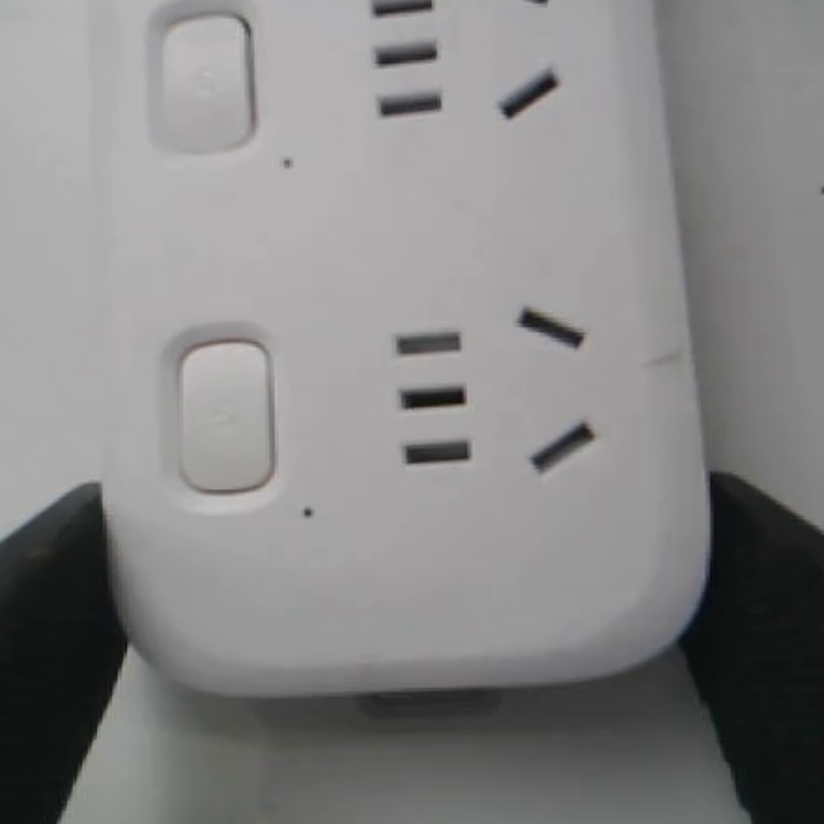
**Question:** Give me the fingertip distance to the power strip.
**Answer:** It measures 4.5cm.

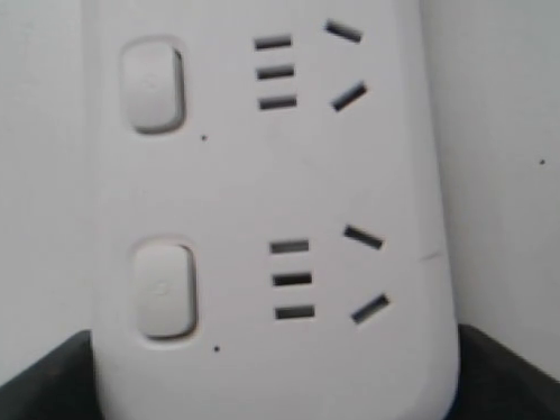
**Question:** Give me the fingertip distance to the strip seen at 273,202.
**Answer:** It measures 4.3cm.

